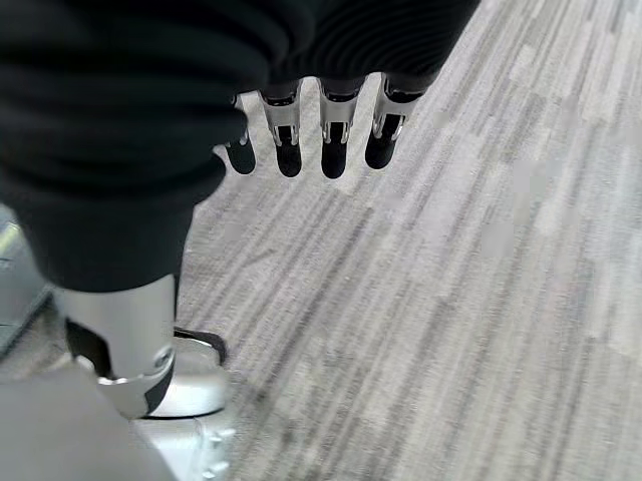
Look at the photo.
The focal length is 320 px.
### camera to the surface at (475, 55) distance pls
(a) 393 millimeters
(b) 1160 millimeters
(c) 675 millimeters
(c)

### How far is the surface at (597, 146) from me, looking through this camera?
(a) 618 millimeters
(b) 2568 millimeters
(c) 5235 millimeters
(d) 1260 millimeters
(a)

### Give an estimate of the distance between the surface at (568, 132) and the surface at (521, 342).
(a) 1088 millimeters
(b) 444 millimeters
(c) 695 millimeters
(b)

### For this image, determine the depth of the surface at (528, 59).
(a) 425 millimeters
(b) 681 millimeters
(b)

